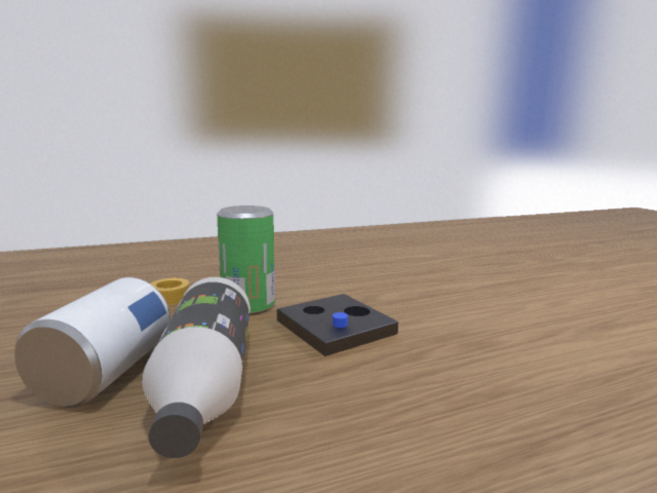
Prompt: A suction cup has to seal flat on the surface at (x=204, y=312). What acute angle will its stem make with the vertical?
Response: 6 degrees

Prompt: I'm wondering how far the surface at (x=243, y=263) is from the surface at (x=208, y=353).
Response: 0.207 metres

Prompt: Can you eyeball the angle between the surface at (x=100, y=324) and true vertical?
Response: 48 degrees

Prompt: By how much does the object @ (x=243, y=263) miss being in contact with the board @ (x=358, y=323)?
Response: 0.026 metres

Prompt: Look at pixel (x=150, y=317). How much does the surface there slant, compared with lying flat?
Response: 72 degrees

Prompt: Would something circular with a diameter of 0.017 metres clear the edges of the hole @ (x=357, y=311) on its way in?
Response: yes

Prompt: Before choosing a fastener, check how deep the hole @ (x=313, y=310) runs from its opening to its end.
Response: 0.006 metres

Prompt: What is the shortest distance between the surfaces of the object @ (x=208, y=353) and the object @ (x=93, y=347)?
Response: 0.005 metres

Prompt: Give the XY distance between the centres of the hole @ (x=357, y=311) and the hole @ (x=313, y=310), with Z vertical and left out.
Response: 0.049 metres

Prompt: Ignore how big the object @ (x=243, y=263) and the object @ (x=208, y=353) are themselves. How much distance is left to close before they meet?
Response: 0.060 metres

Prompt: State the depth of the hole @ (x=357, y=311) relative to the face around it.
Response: 0.010 metres

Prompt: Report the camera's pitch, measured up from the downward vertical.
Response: 76 degrees

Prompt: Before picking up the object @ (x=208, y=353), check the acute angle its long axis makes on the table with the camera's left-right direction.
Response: 83 degrees

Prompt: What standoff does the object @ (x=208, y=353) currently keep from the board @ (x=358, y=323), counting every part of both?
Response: 0.047 metres

